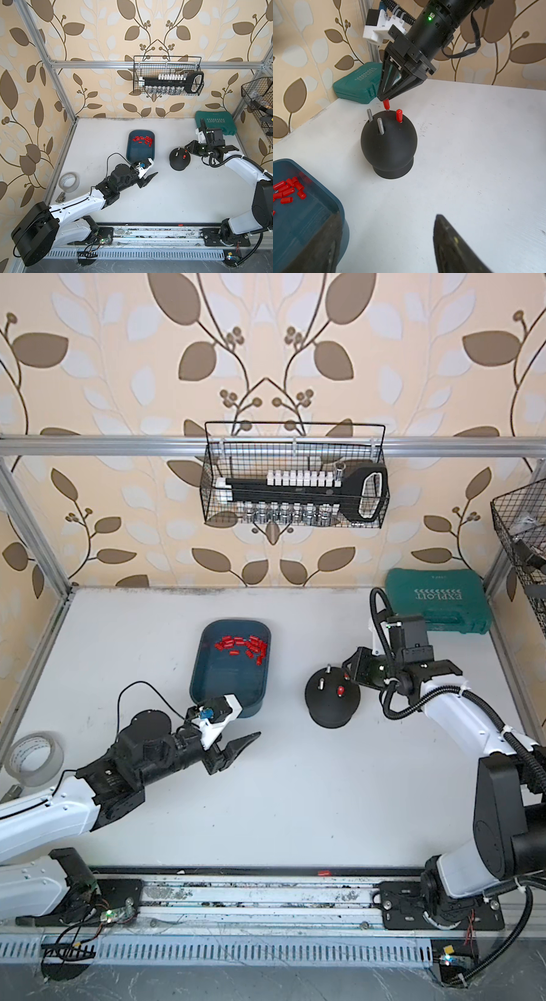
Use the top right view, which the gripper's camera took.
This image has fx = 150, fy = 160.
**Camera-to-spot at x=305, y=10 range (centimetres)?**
about 44.4cm

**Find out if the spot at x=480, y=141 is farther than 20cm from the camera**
yes

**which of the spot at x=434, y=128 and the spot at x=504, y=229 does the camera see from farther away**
the spot at x=434, y=128

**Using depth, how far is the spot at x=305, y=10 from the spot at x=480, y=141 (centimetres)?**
about 63.9cm

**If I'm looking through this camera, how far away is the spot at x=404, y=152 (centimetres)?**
about 27.2cm

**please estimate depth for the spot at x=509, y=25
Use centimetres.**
about 51.6cm

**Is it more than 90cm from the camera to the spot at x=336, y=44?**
no

